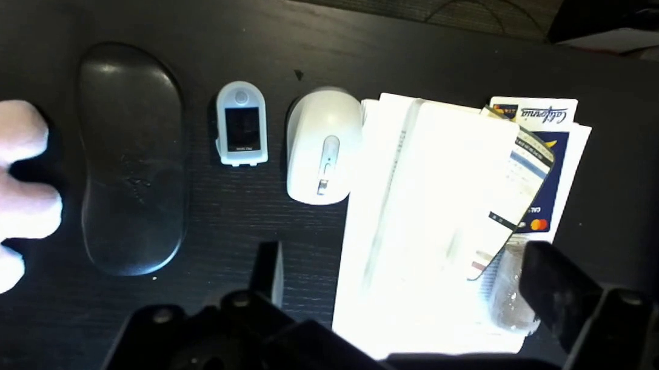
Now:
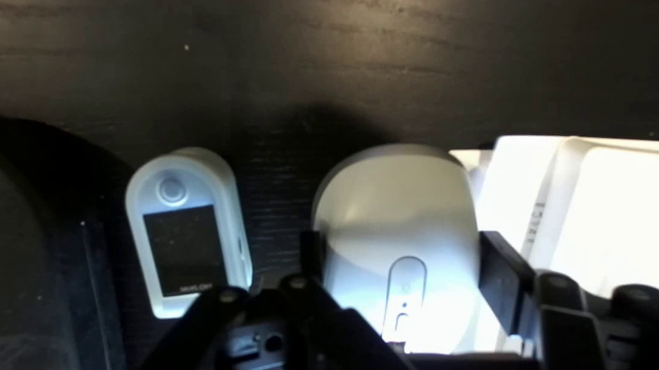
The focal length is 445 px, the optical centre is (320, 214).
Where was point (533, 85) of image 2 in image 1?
[405, 70]
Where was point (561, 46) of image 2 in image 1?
[418, 53]
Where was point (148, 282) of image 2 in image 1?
[221, 143]
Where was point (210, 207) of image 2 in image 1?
[257, 108]
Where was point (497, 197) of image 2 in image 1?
[385, 124]
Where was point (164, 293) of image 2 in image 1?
[228, 149]
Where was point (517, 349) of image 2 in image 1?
[391, 204]
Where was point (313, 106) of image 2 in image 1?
[301, 68]
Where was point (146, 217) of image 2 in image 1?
[226, 109]
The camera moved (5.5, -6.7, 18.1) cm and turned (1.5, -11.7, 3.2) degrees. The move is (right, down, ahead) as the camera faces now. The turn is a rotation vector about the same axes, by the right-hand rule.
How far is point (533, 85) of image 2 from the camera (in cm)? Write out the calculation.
Match in image 1: (405, 70)
Lens distortion: small
Corrected for the turn = (405, 70) rotated by (-1.5, 11.7, -3.2) degrees = (495, 67)
Shift in x = 495 - 533 = -38 px
Pixels from centre = 495 - 320 = 175 px
Depth = (focal length * move right - pixels from centre * move ahead) / shift = (445 * 5.5 - 175 * 18.1) / (-38) = (2447.5 - 3167.5) / (-38) = -720 / (-38) = 18.9 cm
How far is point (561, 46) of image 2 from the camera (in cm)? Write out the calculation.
Match in image 1: (418, 53)
Lens distortion: small
Corrected for the turn = (418, 53) rotated by (-1.5, 11.7, -3.2) degrees = (508, 48)
Shift in x = 508 - 561 = -53 px
Pixels from centre = 508 - 320 = 188 px
Depth = (focal length * move right - pixels from centre * move ahead) / shift = (445 * 5.5 - 188 * 18.1) / (-53) = (2447.5 - 3402.8) / (-53) = -955.3 / (-53) = 18.0 cm
